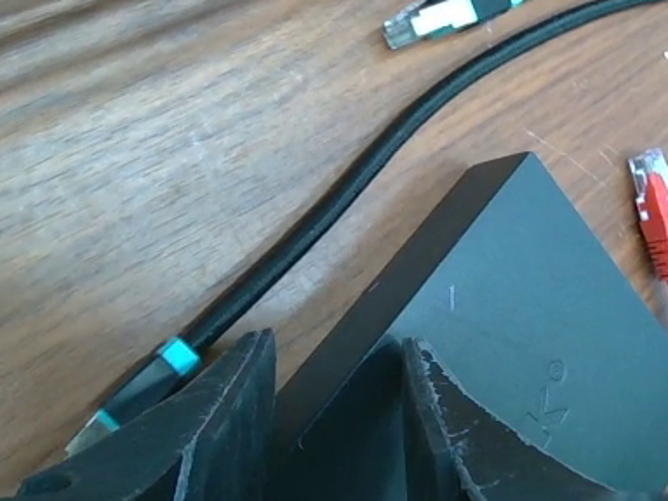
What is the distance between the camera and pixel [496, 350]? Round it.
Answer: about 0.16 meters
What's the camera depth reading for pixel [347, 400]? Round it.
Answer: about 0.14 meters
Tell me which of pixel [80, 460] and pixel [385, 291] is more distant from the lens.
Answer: pixel [385, 291]
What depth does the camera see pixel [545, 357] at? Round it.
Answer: about 0.17 meters
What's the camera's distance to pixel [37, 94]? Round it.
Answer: about 0.15 meters
